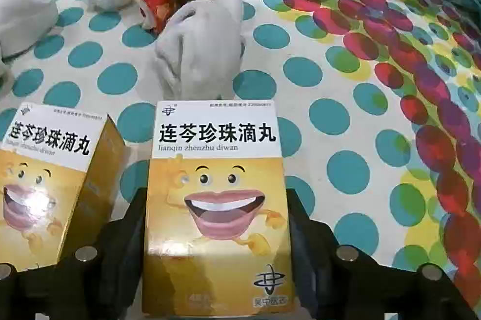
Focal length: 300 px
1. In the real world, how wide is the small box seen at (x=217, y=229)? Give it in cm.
I'd say 4.9 centimeters.
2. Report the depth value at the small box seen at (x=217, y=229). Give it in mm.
96 millimeters or so.
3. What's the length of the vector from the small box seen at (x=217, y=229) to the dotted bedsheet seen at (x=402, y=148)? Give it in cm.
Looks like 12.3 centimeters.
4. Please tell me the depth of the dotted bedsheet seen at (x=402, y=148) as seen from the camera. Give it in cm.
I'd estimate 15.1 centimeters.
